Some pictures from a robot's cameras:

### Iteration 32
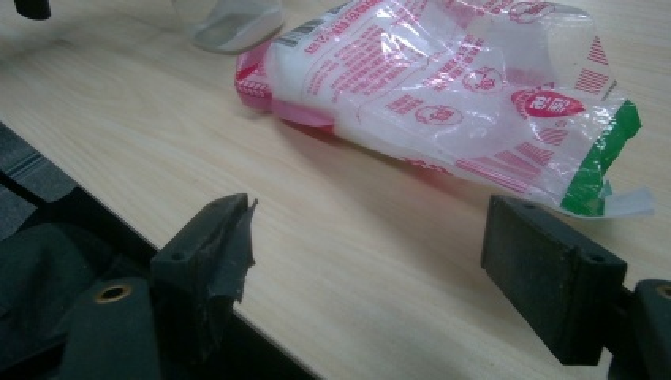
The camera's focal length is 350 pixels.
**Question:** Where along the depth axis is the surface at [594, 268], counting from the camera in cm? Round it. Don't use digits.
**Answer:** six centimetres

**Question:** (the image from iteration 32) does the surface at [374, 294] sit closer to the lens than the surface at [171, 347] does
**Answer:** no

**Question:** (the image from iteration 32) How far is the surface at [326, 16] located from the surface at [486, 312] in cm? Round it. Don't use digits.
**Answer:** eighteen centimetres


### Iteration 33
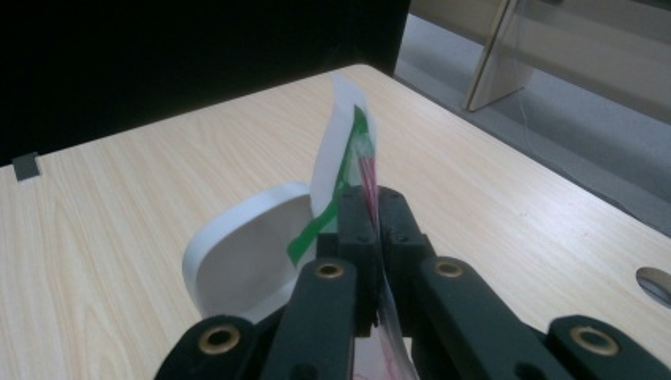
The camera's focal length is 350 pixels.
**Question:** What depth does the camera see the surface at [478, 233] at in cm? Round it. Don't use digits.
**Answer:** thirty-eight centimetres

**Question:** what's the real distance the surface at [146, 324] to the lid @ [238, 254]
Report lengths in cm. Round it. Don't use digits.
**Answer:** twenty centimetres

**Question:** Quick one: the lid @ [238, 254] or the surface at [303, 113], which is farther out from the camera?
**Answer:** the surface at [303, 113]

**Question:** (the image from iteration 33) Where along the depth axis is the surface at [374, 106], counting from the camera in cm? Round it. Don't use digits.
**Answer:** fifty-five centimetres

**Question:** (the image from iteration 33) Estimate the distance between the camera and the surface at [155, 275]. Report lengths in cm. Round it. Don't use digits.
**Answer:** thirty-one centimetres

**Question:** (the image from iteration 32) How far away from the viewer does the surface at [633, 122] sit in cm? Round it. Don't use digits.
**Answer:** fifteen centimetres

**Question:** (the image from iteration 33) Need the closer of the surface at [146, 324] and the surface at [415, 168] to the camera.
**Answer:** the surface at [146, 324]

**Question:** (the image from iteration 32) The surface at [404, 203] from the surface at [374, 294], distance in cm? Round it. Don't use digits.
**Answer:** five centimetres

